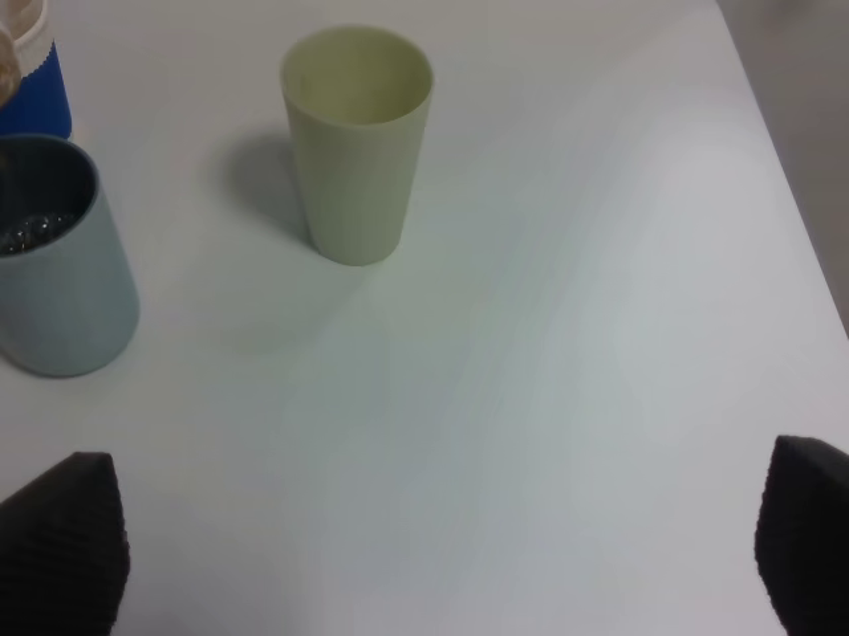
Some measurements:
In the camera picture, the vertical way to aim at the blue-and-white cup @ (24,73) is up.
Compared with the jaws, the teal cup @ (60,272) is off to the left.
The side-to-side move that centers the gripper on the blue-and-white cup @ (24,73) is 207 mm to the left.
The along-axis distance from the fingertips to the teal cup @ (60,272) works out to 210 mm.
